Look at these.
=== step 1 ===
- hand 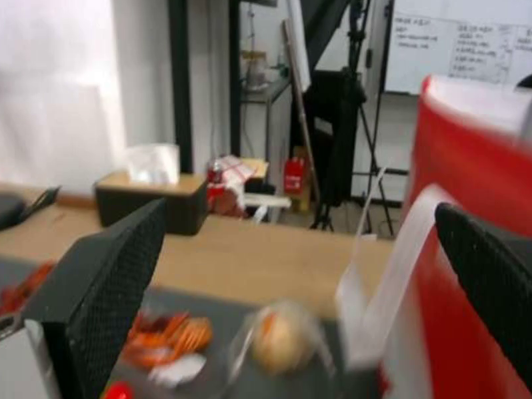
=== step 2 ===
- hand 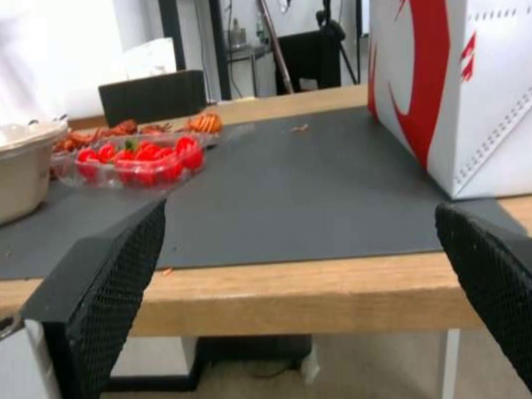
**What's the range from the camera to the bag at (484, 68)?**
20.4 centimeters

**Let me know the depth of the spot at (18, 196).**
34.0 centimeters

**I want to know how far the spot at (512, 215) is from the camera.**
20.8 centimeters

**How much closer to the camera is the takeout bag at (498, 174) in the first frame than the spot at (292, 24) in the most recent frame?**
251.2 centimeters

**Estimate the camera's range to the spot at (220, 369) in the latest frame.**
122.0 centimeters

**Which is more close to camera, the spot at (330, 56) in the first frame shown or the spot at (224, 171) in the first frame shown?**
the spot at (224, 171) in the first frame shown

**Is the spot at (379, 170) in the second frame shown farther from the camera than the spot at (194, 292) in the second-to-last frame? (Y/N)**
N

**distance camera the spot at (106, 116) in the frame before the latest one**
75.0 centimeters

